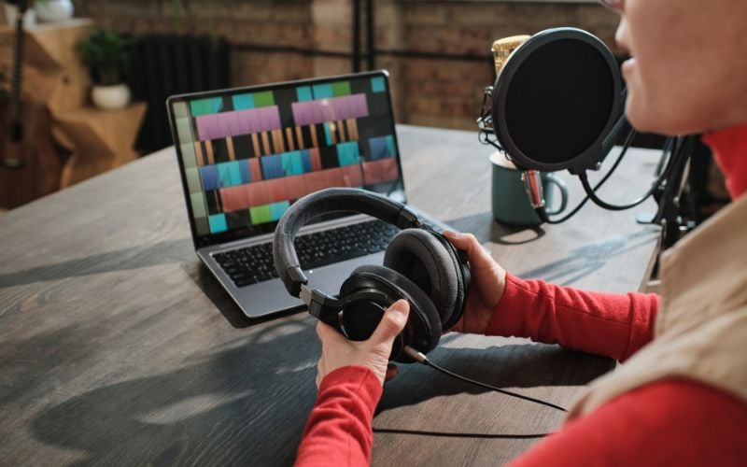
> Can you estimate how long the black over-ear headphones at <387, 283> is?
[1] 0.20 metres
[2] 0.13 metres
[3] 0.31 metres
[4] 0.09 metres
1
> I'm wondering how far the laptop at <281, 171> is from the laptop keyboard at <308, 251>.
[1] 0.13 metres
[2] 0.08 metres
1
> Tell me how wide the laptop is.
[1] 0.44 metres
[2] 0.31 metres
[3] 0.62 metres
2
